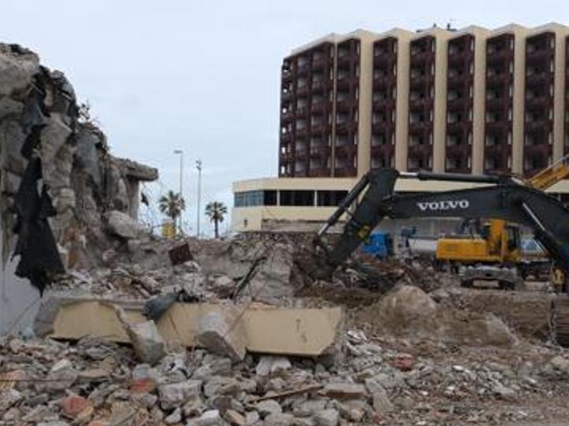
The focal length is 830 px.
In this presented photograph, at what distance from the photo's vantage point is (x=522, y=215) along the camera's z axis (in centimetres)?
1724

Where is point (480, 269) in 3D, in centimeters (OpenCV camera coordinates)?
(730, 210, 3080)

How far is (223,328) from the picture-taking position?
9.52 meters

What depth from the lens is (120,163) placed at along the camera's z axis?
2082 centimetres

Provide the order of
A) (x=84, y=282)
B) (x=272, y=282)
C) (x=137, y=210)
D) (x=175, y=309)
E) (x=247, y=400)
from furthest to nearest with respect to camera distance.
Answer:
(x=137, y=210) > (x=272, y=282) > (x=84, y=282) > (x=175, y=309) > (x=247, y=400)

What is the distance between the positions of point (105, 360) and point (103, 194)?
256 inches

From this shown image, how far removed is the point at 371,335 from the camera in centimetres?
1268

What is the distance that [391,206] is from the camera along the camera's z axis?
59.7 feet

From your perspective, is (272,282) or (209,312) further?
(272,282)

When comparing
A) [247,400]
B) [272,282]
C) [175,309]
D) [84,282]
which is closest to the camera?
[247,400]

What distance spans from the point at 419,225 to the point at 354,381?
207 feet

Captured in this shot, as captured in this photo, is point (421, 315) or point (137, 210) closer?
point (421, 315)

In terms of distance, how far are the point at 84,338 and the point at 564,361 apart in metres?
6.39

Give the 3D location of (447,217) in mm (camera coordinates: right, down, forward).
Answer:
(3565, 95, 18094)

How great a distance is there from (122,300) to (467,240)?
80.0 ft

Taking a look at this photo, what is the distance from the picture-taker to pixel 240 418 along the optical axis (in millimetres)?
8210

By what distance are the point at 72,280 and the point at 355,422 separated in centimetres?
564

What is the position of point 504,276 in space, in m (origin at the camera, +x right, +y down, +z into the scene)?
(8.09, 2.33, 30.34)

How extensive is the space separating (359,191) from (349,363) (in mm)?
8071

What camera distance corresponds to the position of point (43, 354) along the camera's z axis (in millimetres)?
9836

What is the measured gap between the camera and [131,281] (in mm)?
13137

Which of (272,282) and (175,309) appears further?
(272,282)

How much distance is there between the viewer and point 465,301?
71.1ft
